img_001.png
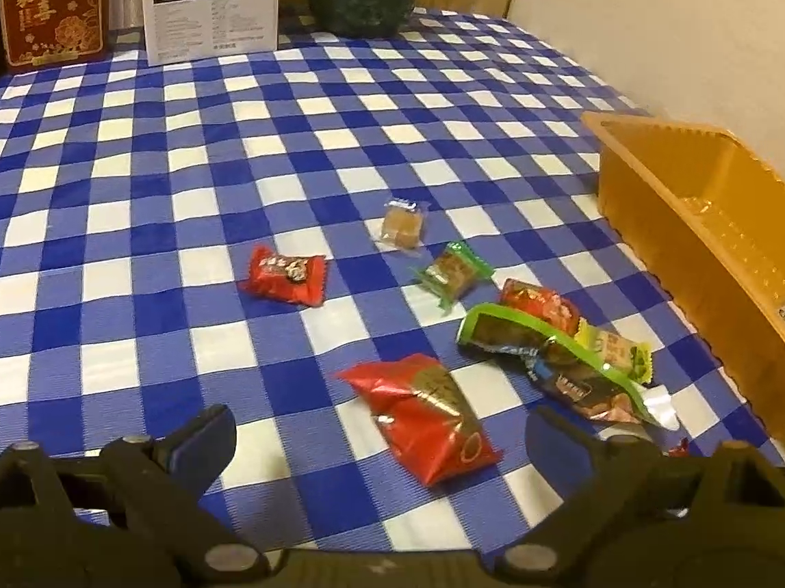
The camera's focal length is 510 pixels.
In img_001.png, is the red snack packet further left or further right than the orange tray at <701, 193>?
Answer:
left
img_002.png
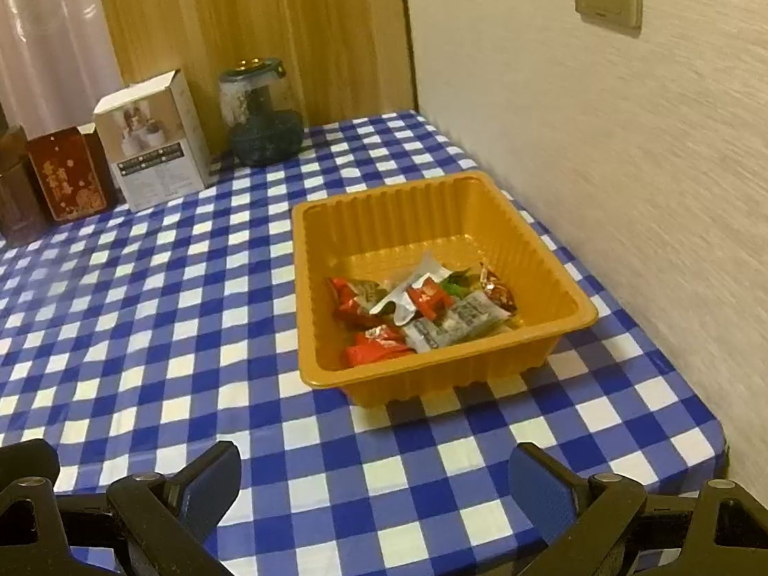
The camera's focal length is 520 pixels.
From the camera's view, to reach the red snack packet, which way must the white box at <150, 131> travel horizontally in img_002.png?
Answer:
right
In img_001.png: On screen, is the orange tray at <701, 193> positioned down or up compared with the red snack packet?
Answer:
up
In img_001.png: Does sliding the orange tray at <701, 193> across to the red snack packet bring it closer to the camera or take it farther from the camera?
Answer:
closer
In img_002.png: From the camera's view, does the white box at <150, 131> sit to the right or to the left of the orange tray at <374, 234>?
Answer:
left
